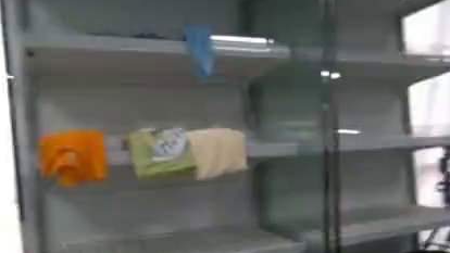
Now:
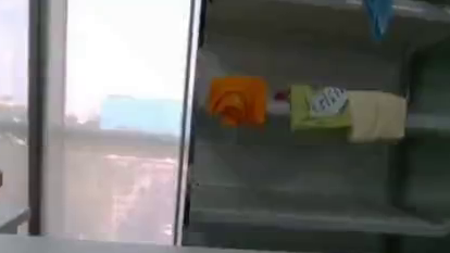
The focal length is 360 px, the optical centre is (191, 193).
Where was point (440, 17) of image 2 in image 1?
[261, 54]
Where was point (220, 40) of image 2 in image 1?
[58, 90]
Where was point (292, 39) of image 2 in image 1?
[135, 82]
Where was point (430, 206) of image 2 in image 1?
[289, 224]
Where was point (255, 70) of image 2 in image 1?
[103, 116]
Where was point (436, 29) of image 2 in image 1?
[259, 63]
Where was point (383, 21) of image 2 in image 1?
[207, 62]
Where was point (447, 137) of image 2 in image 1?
[288, 158]
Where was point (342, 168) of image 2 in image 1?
[208, 200]
